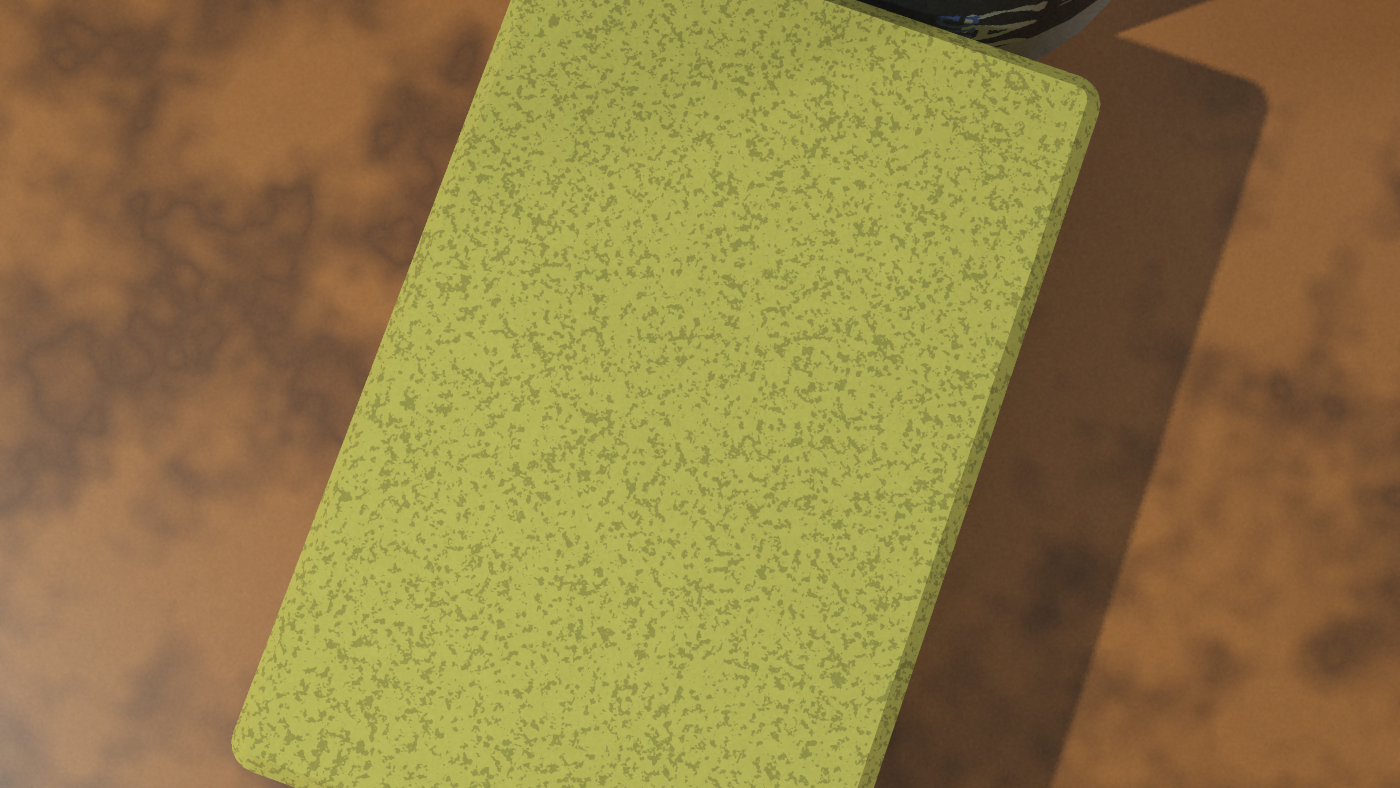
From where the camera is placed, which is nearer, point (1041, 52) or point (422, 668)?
point (422, 668)

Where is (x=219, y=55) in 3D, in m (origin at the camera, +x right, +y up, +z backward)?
(-0.069, 0.048, -0.273)

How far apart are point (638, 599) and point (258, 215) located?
87 millimetres

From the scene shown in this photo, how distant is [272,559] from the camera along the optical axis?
264 mm

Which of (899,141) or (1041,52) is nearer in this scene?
(899,141)

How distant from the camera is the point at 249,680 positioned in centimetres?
26.2

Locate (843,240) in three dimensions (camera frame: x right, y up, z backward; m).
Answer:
(0.017, 0.018, -0.230)

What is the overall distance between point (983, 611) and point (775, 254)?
0.212 ft

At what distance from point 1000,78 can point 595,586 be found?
78mm

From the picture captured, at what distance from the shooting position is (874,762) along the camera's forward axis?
0.731ft

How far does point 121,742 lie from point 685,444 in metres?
0.094

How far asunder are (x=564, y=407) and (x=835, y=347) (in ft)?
0.108

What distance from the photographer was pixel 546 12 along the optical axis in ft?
0.767

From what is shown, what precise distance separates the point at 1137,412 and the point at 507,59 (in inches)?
3.96

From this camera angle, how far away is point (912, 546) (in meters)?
0.225

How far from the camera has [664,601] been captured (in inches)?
8.83

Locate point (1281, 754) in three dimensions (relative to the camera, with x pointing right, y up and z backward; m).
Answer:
(0.079, -0.049, -0.261)

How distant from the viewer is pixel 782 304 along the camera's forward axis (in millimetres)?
229

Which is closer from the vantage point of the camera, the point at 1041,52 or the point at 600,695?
the point at 600,695

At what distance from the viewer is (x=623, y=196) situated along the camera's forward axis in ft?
0.757

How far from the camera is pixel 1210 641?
26.3cm
